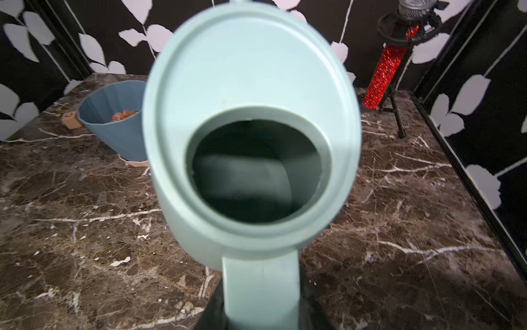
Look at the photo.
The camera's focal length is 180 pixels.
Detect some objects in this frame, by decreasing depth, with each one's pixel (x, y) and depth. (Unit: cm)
1. small wooden block: [69, 119], 49.2 cm
2. black metal stand: [390, 91], 46.5 cm
3. red glitter tube: [391, 57], 37.1 cm
4. blue plant pot: [125, 137], 34.5 cm

